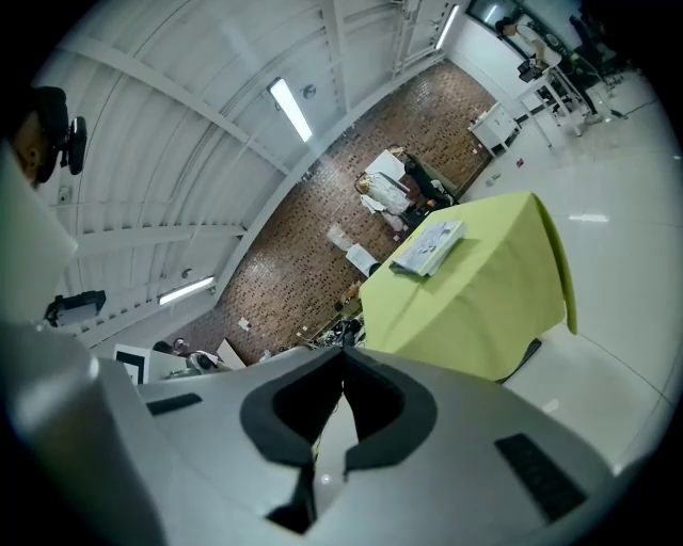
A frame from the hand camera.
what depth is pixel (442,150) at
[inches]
96.8 inches.
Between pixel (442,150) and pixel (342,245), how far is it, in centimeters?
281.9 centimeters.
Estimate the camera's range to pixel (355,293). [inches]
104.4 inches.
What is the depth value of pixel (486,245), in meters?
0.310 meters.
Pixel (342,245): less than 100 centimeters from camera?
No.
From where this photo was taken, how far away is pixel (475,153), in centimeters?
234.0 centimeters.
